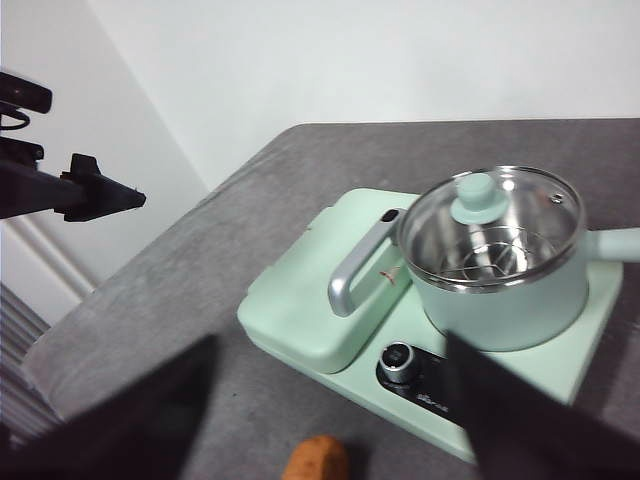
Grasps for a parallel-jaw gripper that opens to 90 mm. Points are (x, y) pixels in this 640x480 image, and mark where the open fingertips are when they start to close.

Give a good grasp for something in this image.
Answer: [[386, 339], [420, 397]]

